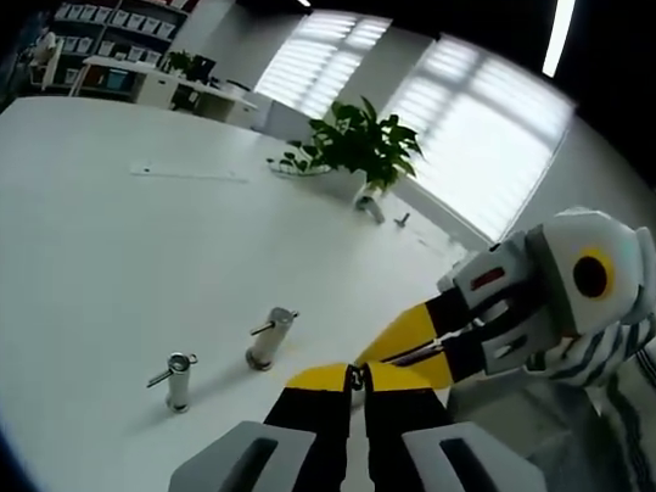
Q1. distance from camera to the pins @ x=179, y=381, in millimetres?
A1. 119 millimetres

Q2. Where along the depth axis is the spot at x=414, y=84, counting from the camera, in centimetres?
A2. 230.3 centimetres

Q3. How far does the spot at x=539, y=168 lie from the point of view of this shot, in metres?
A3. 1.754 metres

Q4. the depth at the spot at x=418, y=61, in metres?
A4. 2.212 metres

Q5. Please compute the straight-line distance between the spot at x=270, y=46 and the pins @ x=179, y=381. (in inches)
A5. 197.4 inches

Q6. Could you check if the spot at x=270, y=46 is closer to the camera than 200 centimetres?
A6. nope

